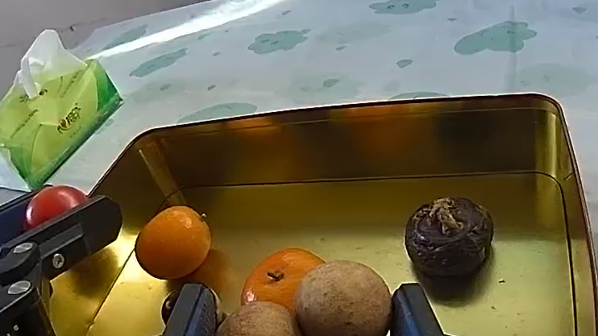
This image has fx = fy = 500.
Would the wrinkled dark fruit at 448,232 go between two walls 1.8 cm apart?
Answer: No.
